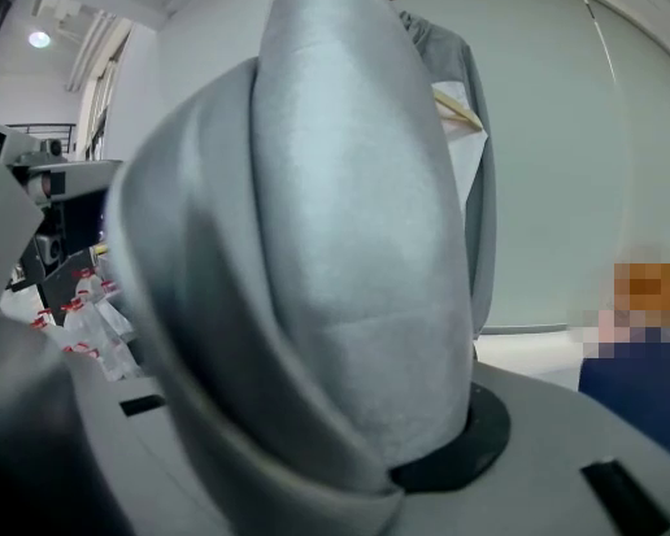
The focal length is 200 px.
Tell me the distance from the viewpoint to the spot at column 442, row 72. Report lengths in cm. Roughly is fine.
23 centimeters

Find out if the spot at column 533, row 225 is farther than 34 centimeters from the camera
yes

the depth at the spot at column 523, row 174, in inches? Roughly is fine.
20 inches

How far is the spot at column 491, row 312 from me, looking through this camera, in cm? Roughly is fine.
74 centimeters

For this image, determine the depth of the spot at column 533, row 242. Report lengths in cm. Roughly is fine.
58 centimeters

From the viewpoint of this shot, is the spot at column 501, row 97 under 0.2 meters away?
no

